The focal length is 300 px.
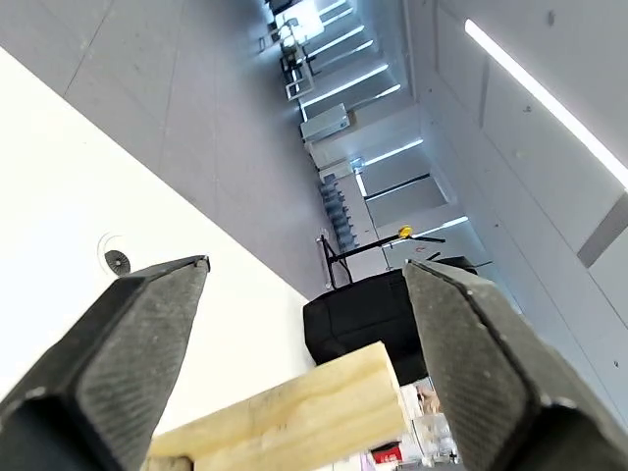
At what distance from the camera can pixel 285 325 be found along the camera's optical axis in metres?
0.610

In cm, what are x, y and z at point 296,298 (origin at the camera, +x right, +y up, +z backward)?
(-4.3, -11.8, -73.4)

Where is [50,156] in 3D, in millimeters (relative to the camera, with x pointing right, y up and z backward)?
(-229, 82, -257)

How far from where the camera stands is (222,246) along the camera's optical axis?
477 millimetres

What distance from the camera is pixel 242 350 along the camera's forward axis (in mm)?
437

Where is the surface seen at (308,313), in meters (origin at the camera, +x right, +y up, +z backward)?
(-0.013, -0.153, -0.730)

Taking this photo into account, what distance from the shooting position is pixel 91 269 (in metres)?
0.262

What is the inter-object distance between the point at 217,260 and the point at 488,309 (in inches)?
16.95

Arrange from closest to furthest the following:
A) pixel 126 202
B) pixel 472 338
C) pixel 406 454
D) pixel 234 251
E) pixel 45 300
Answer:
pixel 472 338 < pixel 45 300 < pixel 126 202 < pixel 234 251 < pixel 406 454

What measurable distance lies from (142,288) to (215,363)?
1.123 feet

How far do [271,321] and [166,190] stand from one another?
0.289 meters

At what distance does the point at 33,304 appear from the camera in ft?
0.693

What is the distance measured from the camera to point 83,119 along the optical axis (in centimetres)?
30.3

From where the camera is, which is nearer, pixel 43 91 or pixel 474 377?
pixel 474 377

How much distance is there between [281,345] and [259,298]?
0.337ft

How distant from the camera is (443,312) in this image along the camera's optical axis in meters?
0.075

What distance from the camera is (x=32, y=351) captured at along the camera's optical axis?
0.660 ft

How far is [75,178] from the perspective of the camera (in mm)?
274

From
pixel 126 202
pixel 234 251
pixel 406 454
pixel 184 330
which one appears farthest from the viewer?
pixel 406 454

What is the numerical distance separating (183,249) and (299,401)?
304 mm

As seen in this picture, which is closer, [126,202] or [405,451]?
[126,202]

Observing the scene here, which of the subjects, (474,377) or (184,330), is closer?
(474,377)
